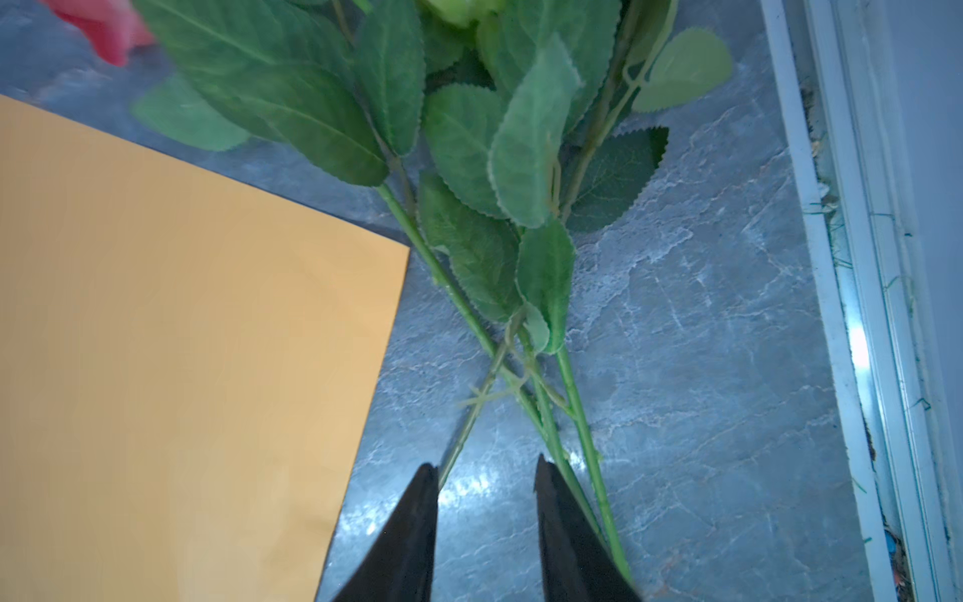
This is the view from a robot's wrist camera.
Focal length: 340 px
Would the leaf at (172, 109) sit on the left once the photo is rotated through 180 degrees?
No.

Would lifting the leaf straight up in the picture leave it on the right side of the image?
No.

